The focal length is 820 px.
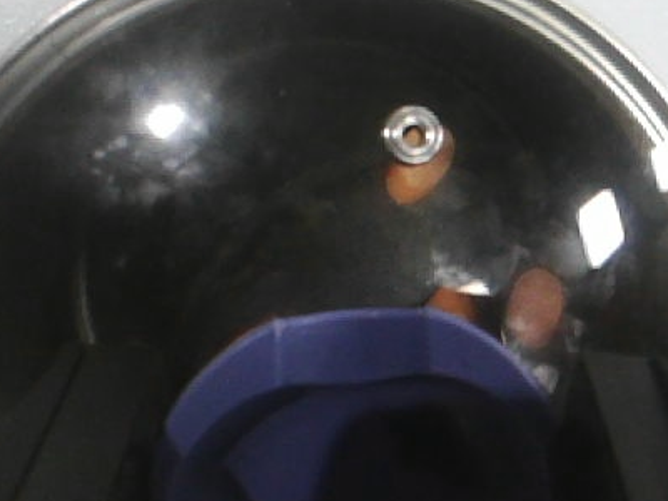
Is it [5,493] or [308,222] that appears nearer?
[5,493]

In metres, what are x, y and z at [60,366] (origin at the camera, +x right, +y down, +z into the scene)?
(-0.033, 0.014, 0.101)

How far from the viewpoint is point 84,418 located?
0.094 meters

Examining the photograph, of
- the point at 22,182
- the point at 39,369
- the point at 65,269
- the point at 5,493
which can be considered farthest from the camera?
the point at 65,269

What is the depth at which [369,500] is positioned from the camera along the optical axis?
0.107 meters

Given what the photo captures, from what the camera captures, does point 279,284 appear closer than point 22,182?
No

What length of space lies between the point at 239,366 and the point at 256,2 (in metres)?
0.082

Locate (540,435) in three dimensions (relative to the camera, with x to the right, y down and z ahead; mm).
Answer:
(27, 24, 106)

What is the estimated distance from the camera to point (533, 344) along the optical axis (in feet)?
0.832

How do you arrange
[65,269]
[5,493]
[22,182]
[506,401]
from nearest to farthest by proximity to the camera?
[5,493]
[506,401]
[22,182]
[65,269]

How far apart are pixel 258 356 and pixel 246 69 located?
6.00 inches

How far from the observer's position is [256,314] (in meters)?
0.254

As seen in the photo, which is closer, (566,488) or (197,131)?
(566,488)

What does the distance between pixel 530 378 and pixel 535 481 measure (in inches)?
0.52

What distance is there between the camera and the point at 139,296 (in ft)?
0.827

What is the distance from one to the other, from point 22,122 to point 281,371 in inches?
3.41

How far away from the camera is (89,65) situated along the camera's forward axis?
0.532 feet

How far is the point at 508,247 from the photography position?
0.251 m

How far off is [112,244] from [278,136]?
0.196ft

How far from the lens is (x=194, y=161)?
0.815 feet

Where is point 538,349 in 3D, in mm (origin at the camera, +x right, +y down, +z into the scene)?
(64, 31, 253)

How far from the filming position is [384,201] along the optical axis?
25.0cm

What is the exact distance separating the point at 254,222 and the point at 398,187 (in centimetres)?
4.5
